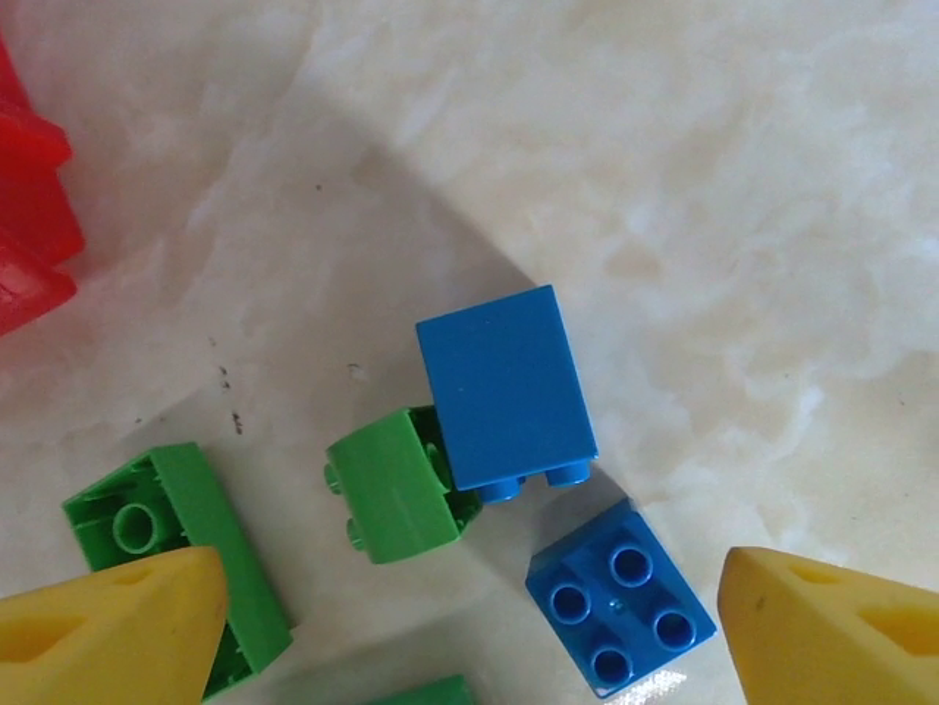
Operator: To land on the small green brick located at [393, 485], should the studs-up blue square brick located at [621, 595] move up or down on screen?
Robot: Up
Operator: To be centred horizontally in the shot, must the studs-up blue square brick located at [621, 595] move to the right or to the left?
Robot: Left
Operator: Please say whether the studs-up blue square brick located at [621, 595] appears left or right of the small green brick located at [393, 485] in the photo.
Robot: Right
